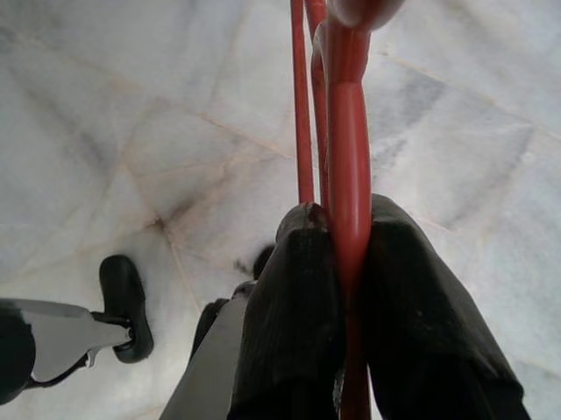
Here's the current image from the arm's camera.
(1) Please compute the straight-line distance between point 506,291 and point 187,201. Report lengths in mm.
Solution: Roughly 613mm in a straight line.
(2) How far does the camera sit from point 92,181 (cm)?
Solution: 68.3cm, roughly.
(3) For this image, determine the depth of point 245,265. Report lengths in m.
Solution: Roughly 0.658m.
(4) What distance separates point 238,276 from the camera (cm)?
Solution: 65.7cm, roughly.
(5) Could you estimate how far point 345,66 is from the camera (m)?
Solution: 0.072m, roughly.
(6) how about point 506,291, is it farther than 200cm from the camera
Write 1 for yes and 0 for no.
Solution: 0
